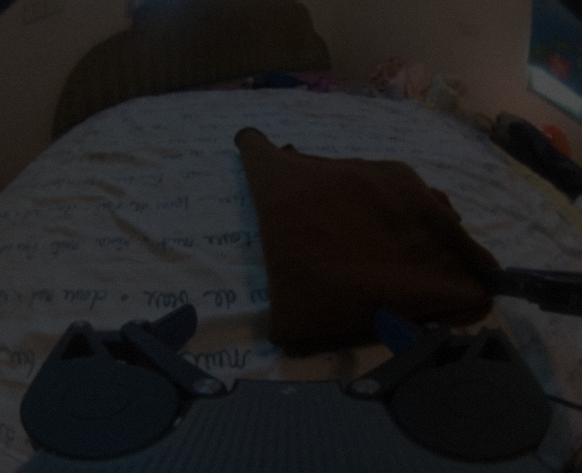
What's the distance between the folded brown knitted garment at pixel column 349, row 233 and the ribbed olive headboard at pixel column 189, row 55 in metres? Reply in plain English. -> The actual distance between the folded brown knitted garment at pixel column 349, row 233 and the ribbed olive headboard at pixel column 189, row 55 is close to 1.246 meters.
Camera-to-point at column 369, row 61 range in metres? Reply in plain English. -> From the viewpoint of this photo, the point at column 369, row 61 is 1.852 meters away.
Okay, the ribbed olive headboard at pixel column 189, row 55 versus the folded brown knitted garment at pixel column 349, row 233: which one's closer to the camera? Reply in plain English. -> Of the folded brown knitted garment at pixel column 349, row 233 and the ribbed olive headboard at pixel column 189, row 55, the one nearer the lens is the folded brown knitted garment.
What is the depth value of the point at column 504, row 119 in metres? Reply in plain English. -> Relative to the camera, the point at column 504, row 119 sits at a depth of 0.881 meters.
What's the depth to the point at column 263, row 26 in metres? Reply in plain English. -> The camera sees the point at column 263, row 26 at a depth of 1.202 meters.
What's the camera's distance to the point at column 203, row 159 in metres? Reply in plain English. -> The depth of the point at column 203, row 159 is 0.362 meters.
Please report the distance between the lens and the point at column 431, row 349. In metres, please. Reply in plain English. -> The point at column 431, row 349 is at a depth of 0.074 meters.
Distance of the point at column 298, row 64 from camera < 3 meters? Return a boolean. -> True
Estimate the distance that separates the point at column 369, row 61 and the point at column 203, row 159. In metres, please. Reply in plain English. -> distance from the point at column 369, row 61 to the point at column 203, row 159 is roughly 2.225 meters
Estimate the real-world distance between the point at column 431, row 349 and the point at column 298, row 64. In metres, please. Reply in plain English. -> Measured point to point, the point at column 431, row 349 and the point at column 298, row 64 are 2.055 meters apart.
